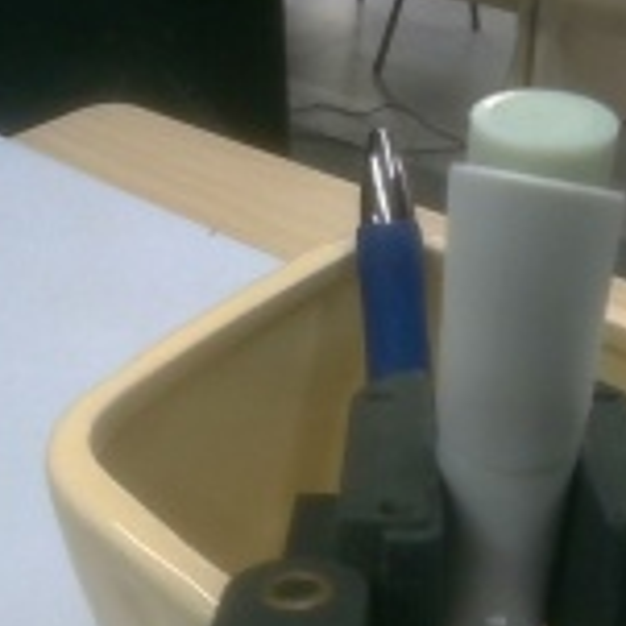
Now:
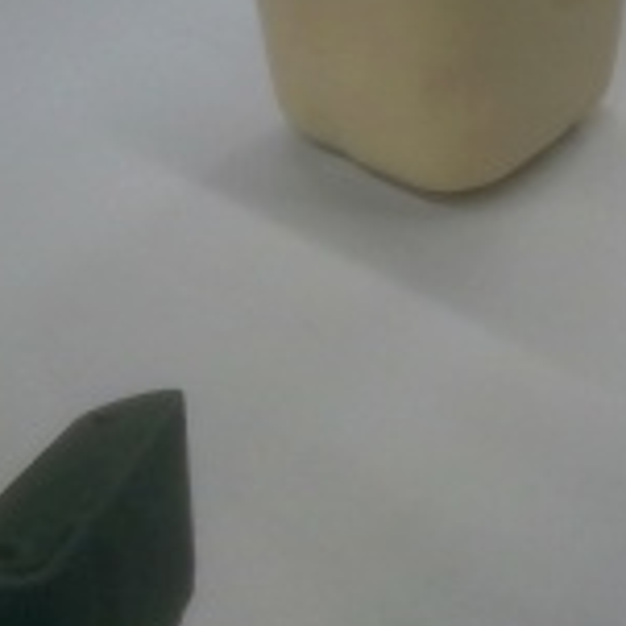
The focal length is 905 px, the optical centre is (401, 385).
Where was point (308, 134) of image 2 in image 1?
out of view
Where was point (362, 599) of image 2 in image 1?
out of view
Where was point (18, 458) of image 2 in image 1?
out of view
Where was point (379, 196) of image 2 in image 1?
out of view
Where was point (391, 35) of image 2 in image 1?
out of view
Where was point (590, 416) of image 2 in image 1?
out of view
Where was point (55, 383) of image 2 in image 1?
out of view
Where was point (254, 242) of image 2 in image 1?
out of view
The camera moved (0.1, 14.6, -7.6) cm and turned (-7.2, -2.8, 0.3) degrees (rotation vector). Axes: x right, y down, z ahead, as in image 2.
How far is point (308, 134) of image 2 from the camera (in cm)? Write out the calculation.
In image 1: out of view, so can't triangulate
Estimated depth ~ 27.4 cm
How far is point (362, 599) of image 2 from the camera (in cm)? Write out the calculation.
In image 1: out of view, so can't triangulate
Estimated depth ~ 17.4 cm
